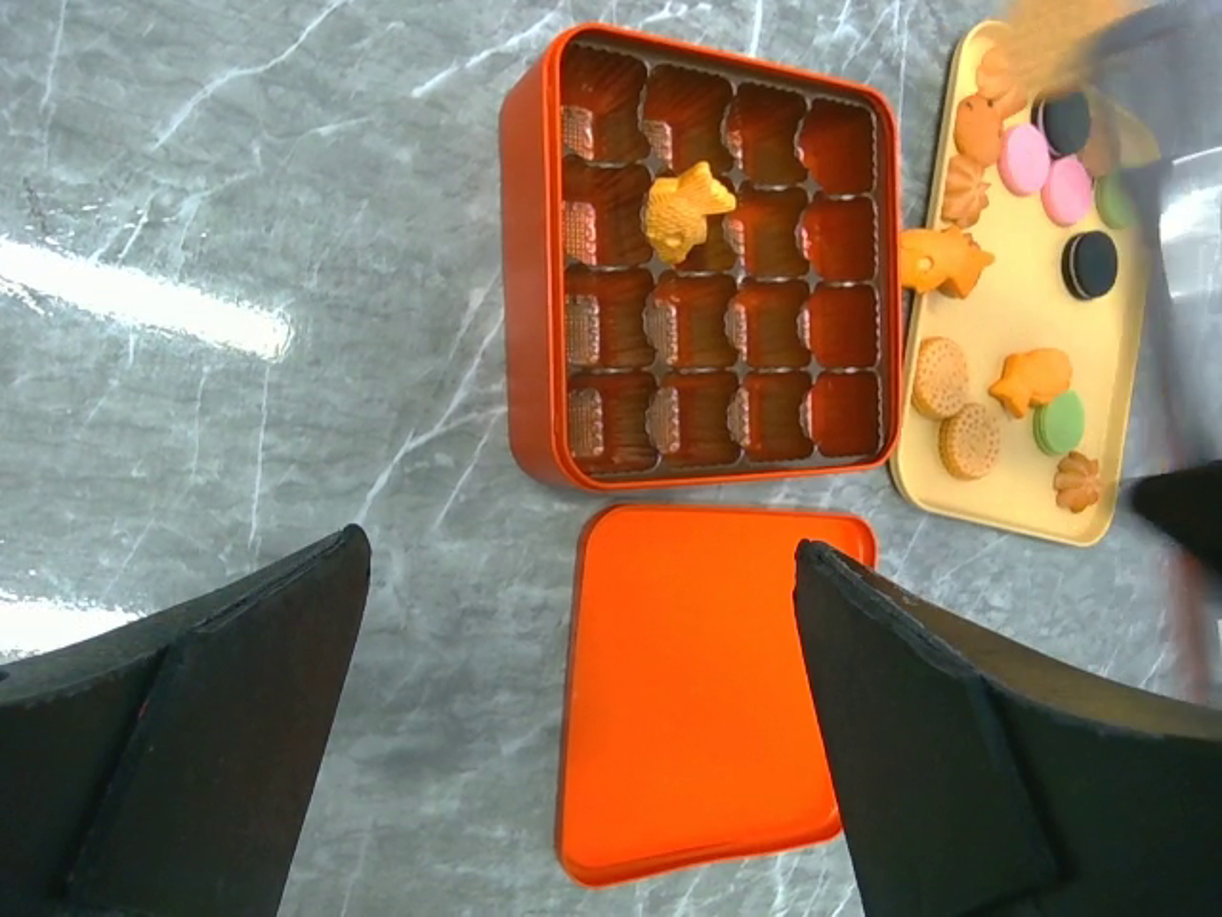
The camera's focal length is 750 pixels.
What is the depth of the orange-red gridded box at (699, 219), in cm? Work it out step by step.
Real span: about 18.3 cm
Opposite edges: (698, 47), (703, 482)
Span in pixels = sqrt((703 - 698)^2 + (482 - 47)^2) = 435 px
Distance from the camera = focal length * real span / span in pixels = 750 * 18.3 / 435 = 31.6 cm
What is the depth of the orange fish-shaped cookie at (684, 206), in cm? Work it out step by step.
Real span: about 3.9 cm
Opposite edges: (648, 237), (717, 180)
Span in pixels = sqrt((717 - 648)^2 + (237 - 180)^2) = 89 px
Distance from the camera = focal length * real span / span in pixels = 750 * 3.9 / 89 = 32.9 cm
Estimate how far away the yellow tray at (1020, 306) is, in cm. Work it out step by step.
Real span: about 21.6 cm
Opposite edges: (996, 526), (1042, 208)
Span in pixels = sqrt((1042 - 996)^2 + (526 - 208)^2) = 321 px
Distance from the camera = focal length * real span / span in pixels = 750 * 21.6 / 321 = 50.5 cm
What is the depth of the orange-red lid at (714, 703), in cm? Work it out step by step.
Real span: about 18.6 cm
Opposite edges: (702, 861), (730, 509)
Span in pixels = sqrt((730 - 702)^2 + (861 - 509)^2) = 353 px
Distance from the camera = focal length * real span / span in pixels = 750 * 18.6 / 353 = 39.5 cm
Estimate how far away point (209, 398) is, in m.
0.286
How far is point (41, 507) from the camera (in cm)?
26.3
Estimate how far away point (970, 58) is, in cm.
46.0
